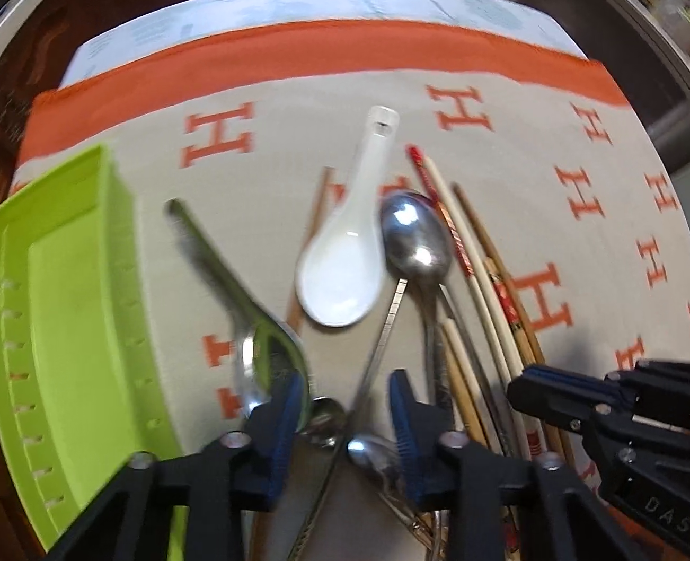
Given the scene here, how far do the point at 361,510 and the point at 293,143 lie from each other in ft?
0.719

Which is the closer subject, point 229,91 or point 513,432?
point 513,432

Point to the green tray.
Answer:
(63, 301)

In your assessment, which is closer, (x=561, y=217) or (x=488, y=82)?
(x=561, y=217)

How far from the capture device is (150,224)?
0.558 feet

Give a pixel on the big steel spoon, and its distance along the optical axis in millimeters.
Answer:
(270, 359), 151 millimeters

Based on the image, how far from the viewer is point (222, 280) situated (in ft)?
0.500

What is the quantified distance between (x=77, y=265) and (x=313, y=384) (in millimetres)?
167

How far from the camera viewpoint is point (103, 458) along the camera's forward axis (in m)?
0.132

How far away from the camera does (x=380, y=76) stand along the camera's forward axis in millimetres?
210

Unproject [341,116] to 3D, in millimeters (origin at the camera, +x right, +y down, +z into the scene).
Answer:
(-3, -109, 198)

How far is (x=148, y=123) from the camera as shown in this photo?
0.608 ft

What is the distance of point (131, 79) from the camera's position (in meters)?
0.193

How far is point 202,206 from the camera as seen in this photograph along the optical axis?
0.175 m

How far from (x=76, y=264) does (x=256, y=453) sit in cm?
17.9

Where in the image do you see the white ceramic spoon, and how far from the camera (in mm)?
[350, 253], 167 mm

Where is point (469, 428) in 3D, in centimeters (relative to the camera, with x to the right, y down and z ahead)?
(6.9, 8.2, 15.8)

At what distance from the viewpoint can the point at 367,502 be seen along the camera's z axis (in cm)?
14.6

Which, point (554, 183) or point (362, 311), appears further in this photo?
point (554, 183)

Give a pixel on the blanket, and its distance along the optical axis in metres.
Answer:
(302, 115), 0.195 metres

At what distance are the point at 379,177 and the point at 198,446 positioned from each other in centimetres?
17.6
